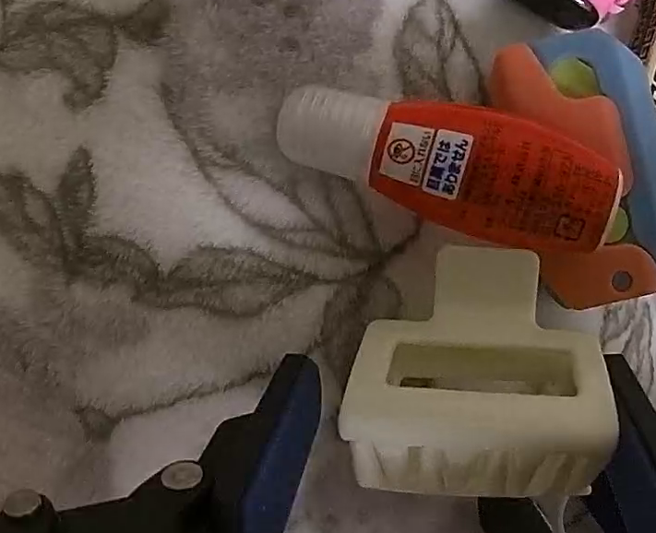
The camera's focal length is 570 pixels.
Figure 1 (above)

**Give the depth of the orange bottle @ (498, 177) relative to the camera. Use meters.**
approx. 0.109m

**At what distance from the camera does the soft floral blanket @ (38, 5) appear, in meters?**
approx. 0.116m

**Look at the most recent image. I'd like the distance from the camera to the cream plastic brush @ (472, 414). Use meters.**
approx. 0.093m

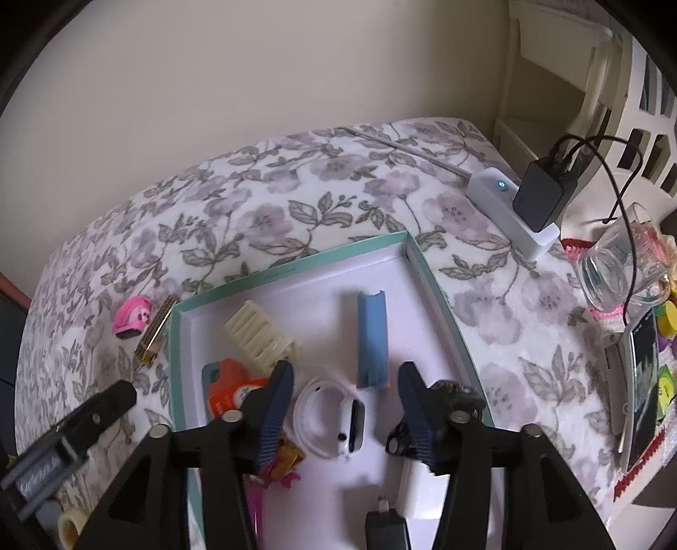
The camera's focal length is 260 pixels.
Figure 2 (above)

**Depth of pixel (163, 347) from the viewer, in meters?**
approx. 0.224m

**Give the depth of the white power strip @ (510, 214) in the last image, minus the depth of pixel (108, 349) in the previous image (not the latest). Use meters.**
0.093m

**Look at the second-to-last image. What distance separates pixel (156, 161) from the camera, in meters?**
approx. 0.124m

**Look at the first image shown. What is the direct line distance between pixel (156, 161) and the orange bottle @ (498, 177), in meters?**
approx. 0.075m

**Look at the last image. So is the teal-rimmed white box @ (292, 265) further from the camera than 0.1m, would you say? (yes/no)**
yes

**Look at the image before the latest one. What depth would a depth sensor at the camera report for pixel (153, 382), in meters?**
approx. 0.124m

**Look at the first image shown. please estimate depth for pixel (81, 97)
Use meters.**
approx. 0.119m

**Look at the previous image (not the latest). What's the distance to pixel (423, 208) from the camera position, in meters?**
approx. 0.116m

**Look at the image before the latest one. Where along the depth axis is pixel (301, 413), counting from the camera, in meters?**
approx. 0.103m

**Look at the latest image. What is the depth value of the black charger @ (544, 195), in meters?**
approx. 0.163m

